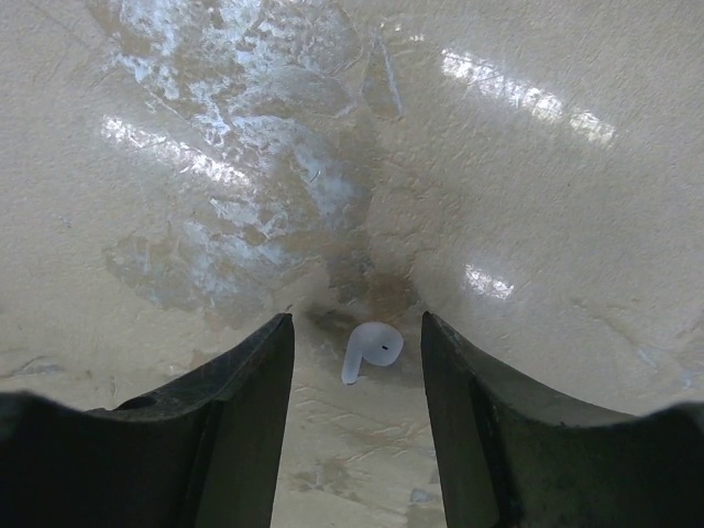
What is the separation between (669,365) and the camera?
161 mm

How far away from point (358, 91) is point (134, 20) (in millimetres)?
70

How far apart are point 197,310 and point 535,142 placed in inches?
5.22

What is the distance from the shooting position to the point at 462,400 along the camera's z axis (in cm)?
8.7

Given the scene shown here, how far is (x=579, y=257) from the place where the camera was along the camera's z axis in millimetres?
147

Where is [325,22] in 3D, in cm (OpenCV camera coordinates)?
(-1.0, -7.2, 12.4)

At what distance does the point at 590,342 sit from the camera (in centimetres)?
15.9

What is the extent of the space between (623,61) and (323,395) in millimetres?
153

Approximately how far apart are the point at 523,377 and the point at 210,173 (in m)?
0.114

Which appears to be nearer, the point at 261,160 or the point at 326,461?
the point at 261,160

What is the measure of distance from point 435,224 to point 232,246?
0.071 meters

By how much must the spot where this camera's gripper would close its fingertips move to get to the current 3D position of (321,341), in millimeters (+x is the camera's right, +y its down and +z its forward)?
(-14, 9, 17)

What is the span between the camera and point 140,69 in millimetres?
133

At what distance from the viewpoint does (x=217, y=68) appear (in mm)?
131

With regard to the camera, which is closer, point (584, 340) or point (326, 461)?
point (584, 340)

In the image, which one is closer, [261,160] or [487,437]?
[487,437]

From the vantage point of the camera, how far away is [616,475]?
4.1cm

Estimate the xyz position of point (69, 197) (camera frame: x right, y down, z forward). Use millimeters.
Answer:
(-102, -26, 151)

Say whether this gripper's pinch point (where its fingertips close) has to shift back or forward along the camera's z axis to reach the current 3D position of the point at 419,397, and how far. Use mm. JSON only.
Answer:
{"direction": "forward", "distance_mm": 25}

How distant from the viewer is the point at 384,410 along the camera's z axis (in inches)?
6.99

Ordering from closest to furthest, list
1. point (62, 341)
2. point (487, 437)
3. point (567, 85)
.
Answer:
point (487, 437)
point (567, 85)
point (62, 341)

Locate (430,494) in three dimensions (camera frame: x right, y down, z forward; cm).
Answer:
(3.2, 10.1, 19.5)

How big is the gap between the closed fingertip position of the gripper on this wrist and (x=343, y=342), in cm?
1.9

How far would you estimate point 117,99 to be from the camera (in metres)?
0.137

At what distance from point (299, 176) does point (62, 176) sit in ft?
0.273

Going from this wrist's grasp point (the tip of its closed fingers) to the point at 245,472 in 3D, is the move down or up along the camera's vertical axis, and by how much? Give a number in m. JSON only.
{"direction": "down", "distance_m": 0.023}

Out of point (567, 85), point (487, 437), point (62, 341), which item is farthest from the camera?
point (62, 341)
